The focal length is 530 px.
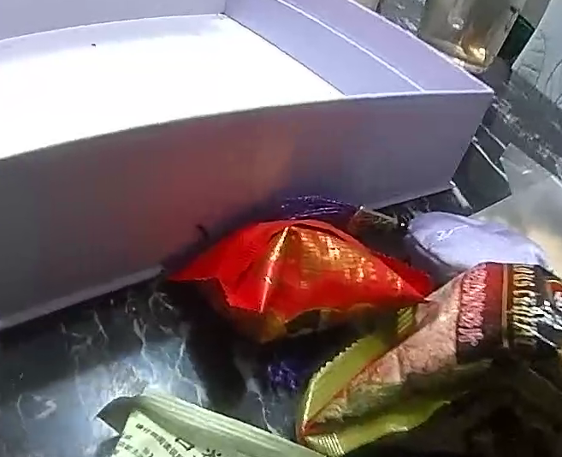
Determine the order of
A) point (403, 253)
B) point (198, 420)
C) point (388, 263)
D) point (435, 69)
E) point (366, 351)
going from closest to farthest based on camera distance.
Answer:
point (198, 420), point (366, 351), point (388, 263), point (403, 253), point (435, 69)

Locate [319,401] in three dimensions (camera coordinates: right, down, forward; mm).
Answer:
(10, 44, 128)

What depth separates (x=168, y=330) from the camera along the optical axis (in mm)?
155

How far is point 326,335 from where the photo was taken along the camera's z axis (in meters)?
0.169

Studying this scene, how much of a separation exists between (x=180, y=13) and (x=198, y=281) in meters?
0.264

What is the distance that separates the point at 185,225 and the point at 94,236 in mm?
31

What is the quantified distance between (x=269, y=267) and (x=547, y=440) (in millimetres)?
84

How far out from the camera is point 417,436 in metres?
0.121

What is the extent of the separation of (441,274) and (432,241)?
0.53 inches

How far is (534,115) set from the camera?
1.352 ft

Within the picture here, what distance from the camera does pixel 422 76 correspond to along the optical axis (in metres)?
0.260

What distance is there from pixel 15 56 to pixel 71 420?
22.6 centimetres

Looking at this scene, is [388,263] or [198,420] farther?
[388,263]

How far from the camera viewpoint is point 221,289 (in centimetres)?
13.4

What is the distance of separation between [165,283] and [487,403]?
0.106 meters

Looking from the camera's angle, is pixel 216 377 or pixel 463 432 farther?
pixel 216 377

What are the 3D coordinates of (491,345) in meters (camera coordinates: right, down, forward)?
(0.047, 0.024, 0.107)

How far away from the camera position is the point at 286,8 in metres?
0.324

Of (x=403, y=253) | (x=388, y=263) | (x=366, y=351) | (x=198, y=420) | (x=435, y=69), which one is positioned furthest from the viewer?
(x=435, y=69)

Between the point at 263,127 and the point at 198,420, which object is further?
the point at 263,127

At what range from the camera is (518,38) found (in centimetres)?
55.2

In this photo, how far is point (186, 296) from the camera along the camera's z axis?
16.7 centimetres

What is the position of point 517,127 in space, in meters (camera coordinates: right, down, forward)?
(0.182, -0.084, 0.371)
